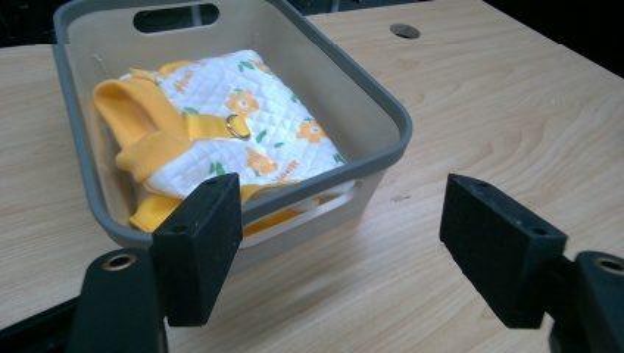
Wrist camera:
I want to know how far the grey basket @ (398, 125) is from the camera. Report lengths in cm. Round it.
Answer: Estimated at 22 centimeters.
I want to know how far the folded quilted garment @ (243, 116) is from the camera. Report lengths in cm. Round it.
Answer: Estimated at 28 centimeters.
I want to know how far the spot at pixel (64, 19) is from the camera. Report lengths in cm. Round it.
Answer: Estimated at 26 centimeters.
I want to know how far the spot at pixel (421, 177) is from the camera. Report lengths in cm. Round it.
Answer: Estimated at 30 centimeters.
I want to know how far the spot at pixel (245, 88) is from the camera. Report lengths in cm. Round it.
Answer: Estimated at 29 centimeters.
